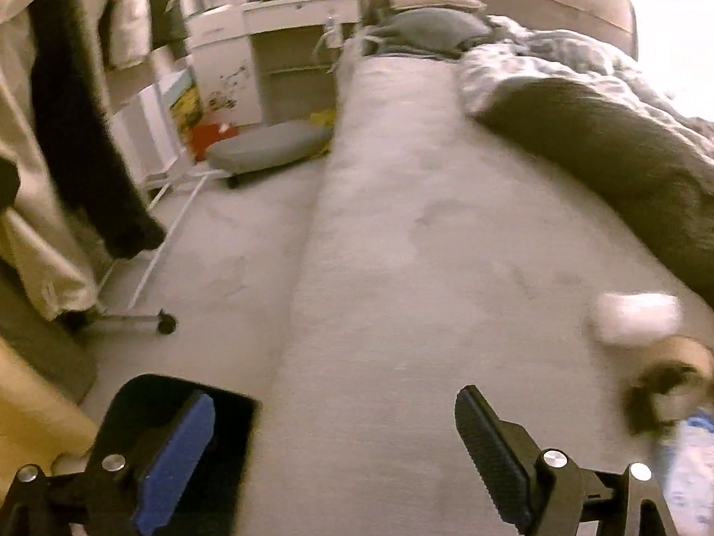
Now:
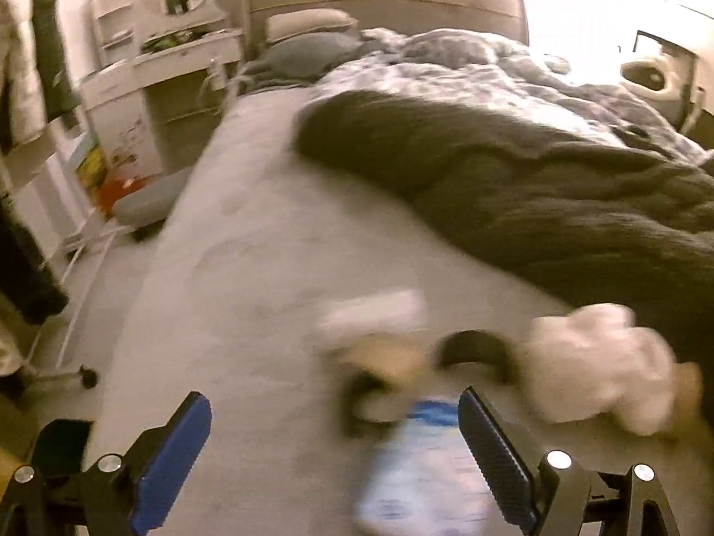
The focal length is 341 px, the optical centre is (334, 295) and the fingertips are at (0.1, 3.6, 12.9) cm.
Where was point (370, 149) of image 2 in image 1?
[586, 142]
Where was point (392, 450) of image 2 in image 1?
[674, 447]
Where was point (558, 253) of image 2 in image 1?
out of view
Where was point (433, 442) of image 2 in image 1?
[693, 440]
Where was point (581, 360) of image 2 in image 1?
out of view
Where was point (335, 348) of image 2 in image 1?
[626, 343]
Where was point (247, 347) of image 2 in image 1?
[515, 324]
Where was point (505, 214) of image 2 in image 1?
[700, 242]
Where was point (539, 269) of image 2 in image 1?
out of view
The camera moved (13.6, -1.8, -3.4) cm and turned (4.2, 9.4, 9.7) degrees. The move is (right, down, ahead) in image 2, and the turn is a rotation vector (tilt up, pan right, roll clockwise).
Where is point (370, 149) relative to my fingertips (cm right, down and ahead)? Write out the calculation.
Match in image 1: (586, 142)
Lens distortion: too large to triangulate
Depth by eye ~ 30.6 cm
Right of the camera ~ 3.5 cm
Down from the camera ~ -14.1 cm
From the fingertips = (right, down, depth) - fingertips = (3.5, -14.1, 30.6) - (0.1, 3.6, 12.9) = (3.4, -17.7, 17.7) cm
Would closing now pinch that exact spot? no
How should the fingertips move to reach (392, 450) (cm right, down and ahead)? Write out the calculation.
Match in image 1: (674, 447)
Lens distortion: too large to triangulate
Depth by eye ~ 14.5 cm
Right of the camera ~ 2.7 cm
Down from the camera ~ 7.2 cm
From the fingertips = (right, down, depth) - fingertips = (2.7, 7.2, 14.5) - (0.1, 3.6, 12.9) = (2.6, 3.6, 1.6) cm
Would closing now pinch that exact spot? no
